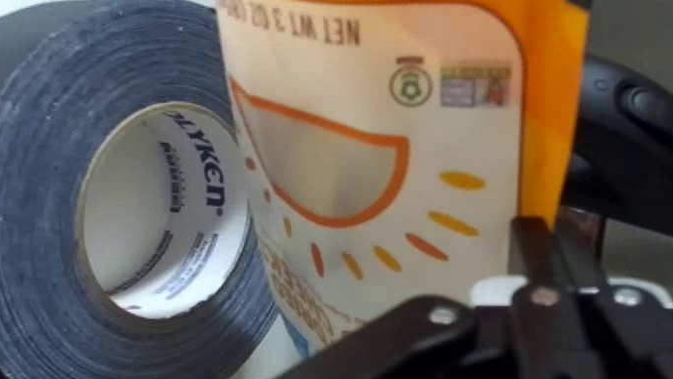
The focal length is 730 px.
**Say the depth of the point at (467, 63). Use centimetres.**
15.4 centimetres from the camera.

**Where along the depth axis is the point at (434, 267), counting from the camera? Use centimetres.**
The point at (434, 267) sits about 18.2 centimetres away.

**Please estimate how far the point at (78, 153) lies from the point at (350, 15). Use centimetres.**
It comes to 12.5 centimetres.

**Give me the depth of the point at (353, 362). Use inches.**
About 4.2 inches from the camera.

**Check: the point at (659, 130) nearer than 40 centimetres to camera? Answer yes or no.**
Yes.

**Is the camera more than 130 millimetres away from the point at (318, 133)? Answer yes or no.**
Yes.

